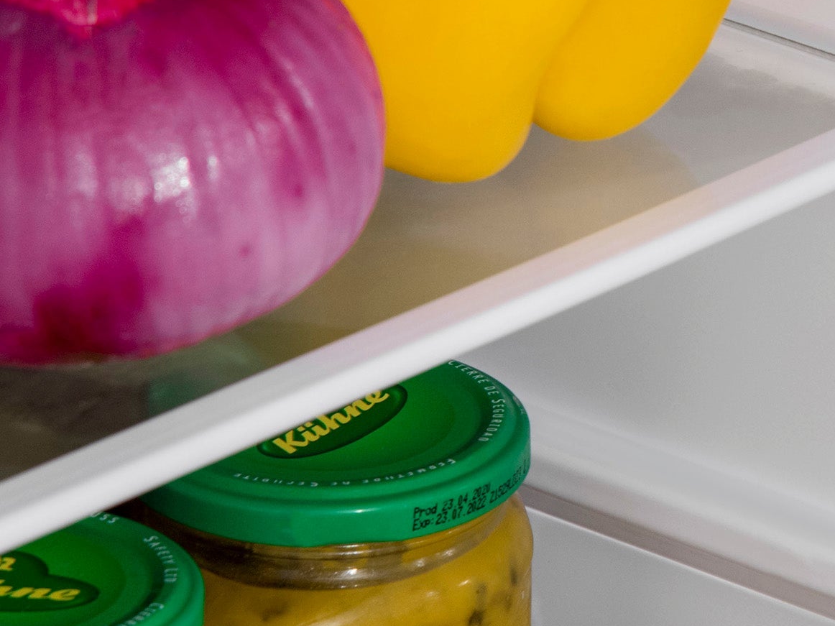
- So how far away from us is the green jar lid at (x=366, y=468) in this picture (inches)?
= 22.9
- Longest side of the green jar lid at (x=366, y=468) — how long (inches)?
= 3.0
